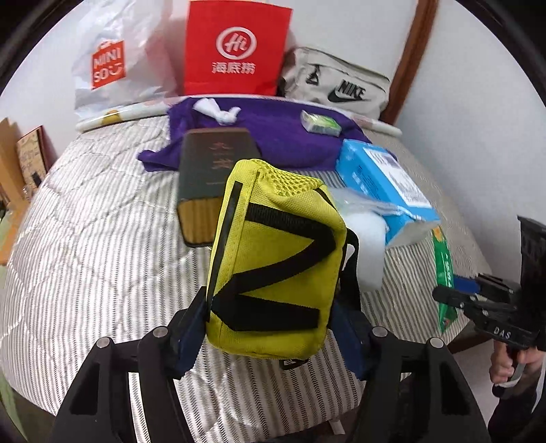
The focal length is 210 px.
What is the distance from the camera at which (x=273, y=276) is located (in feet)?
0.30

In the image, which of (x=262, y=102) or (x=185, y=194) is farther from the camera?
(x=262, y=102)

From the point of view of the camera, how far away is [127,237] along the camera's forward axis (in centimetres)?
18.1

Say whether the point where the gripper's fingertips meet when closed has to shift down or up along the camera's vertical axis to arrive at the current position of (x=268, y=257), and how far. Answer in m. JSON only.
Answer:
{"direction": "up", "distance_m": 0.026}

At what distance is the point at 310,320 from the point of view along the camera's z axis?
0.10m

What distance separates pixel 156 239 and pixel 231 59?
43.1 cm

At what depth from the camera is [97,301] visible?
13.7 cm

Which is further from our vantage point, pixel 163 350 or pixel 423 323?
pixel 423 323

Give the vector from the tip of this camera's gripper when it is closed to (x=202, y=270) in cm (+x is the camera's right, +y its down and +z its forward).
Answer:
(-6.0, -0.5, 4.9)

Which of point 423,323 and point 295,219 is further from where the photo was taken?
point 423,323

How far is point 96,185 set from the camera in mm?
213

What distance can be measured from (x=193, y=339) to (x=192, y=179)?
121mm

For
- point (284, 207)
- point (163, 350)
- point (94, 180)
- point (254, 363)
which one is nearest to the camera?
point (163, 350)

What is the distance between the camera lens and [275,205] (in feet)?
0.30

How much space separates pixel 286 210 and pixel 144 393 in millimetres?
89

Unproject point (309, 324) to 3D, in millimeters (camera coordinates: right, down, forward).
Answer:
(20, 43, 96)

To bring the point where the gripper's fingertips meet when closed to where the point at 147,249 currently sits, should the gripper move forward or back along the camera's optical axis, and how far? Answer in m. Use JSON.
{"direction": "forward", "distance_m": 0.048}

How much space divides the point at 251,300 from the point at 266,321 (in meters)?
0.01

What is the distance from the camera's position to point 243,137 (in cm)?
20.9

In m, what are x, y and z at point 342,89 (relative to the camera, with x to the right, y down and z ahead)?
(0.191, -0.385, 0.424)

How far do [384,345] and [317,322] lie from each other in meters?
0.04

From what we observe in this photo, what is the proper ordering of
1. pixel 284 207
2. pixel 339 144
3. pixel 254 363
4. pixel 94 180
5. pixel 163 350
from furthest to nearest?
pixel 339 144 → pixel 94 180 → pixel 254 363 → pixel 284 207 → pixel 163 350

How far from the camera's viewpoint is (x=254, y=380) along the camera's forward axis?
0.13m

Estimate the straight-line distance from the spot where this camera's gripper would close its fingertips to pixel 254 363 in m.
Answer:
0.07

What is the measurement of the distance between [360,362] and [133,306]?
0.564 ft

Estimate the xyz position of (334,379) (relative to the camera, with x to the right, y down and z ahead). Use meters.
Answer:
(0.054, 0.120, 0.140)

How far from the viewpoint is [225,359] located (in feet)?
0.46
